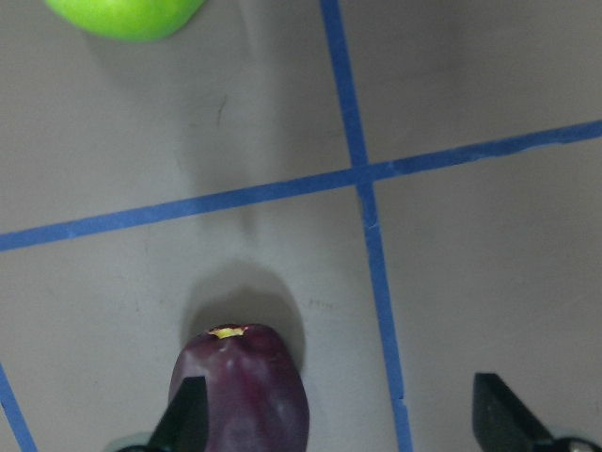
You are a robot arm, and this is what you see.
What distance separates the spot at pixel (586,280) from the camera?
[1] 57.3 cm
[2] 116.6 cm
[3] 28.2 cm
[3]
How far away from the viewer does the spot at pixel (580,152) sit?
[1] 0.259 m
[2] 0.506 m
[1]
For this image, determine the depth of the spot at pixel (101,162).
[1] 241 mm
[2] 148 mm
[1]
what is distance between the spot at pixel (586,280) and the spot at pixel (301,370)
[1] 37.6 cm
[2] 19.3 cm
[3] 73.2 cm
[2]
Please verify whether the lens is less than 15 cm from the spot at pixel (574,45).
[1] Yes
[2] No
[2]
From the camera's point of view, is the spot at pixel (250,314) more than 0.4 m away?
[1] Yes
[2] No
[2]
